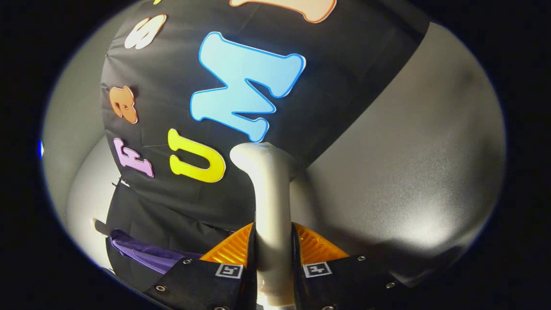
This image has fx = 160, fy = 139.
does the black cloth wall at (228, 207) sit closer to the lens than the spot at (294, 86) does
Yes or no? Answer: no
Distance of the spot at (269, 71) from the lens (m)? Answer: approx. 0.368 m
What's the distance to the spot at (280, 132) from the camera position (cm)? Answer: approx. 52.8 cm
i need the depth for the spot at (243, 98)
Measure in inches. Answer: approx. 17.6 in
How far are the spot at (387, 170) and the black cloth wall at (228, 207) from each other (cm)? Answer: approx. 92.4 cm
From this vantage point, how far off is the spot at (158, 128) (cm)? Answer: approx. 57.1 cm
